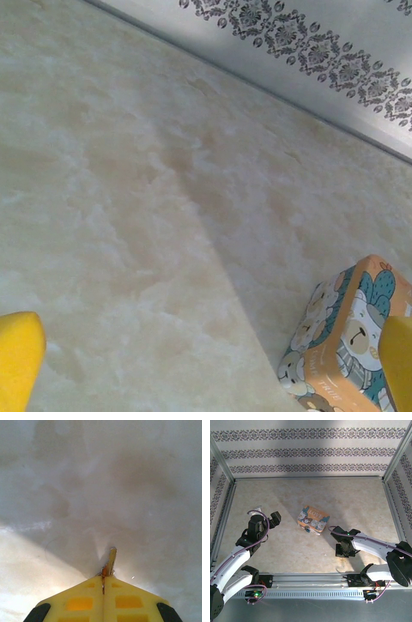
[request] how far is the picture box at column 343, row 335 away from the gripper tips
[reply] The picture box at column 343, row 335 is 185 mm away.
